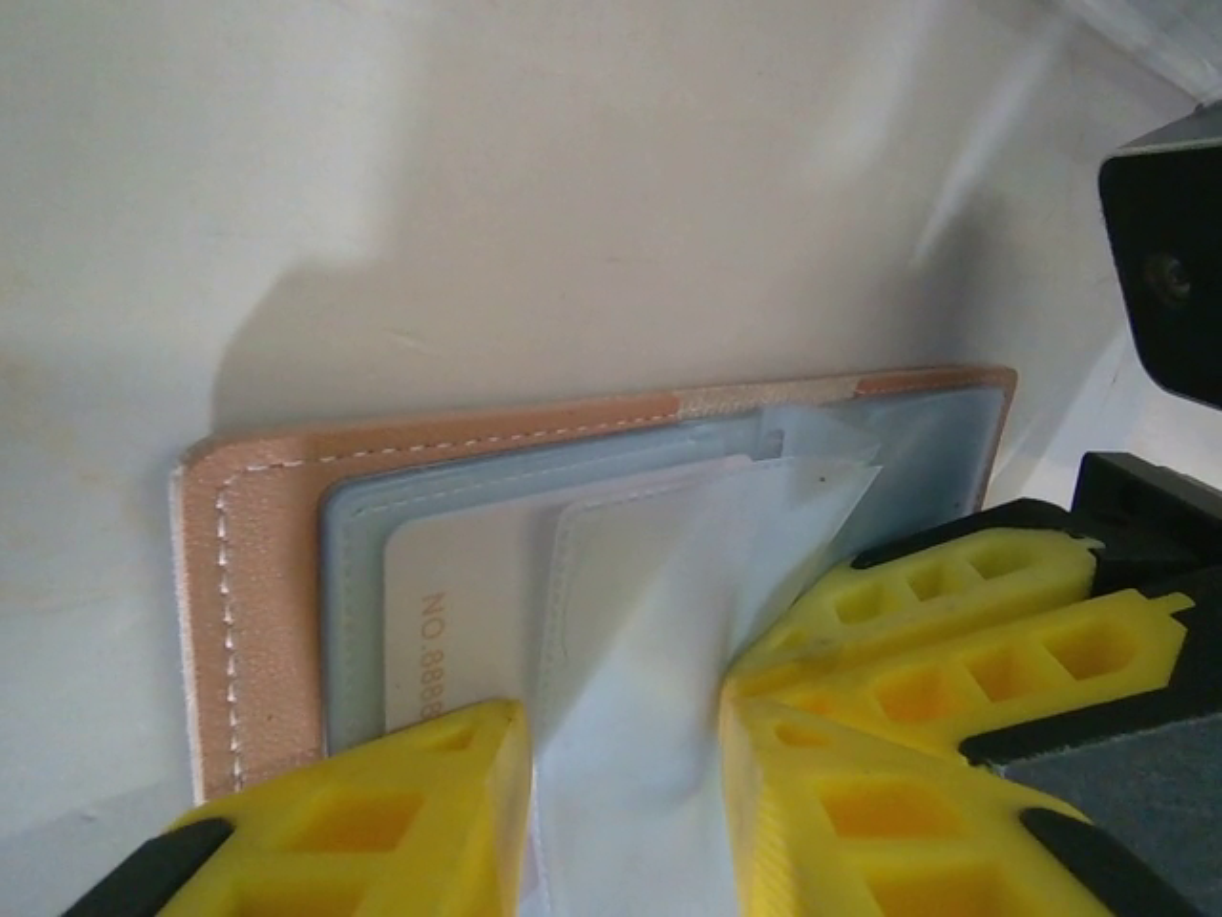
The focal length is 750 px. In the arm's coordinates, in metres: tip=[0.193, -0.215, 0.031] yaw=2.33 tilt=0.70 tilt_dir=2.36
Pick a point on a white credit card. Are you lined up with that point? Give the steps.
White credit card: pixel (464, 606)
Spot straight below the gripper: (574, 693)
Error right in the image ~ -0.013 m
Error up in the image ~ 0.019 m
Image right, in the arm's axes = (cos(yaw), sin(yaw)) = (cos(2.33), sin(2.33)) = (-0.688, 0.725)
Image up, in the arm's axes = (-sin(yaw), cos(yaw)) = (-0.725, -0.688)
Move = error right * image right + error up * image up = -0.013 * (-0.688, 0.725) + 0.019 * (-0.725, -0.688) = (-0.005, -0.022) m
Target = tip + move = (0.193, -0.215) + (-0.005, -0.022) = (0.188, -0.237) m
Distance to move = sqrt((-0.005)**2 + (-0.022)**2) = 0.023 m
Lined up (within 0.02 m)? 0.023 >= 0.02, so no
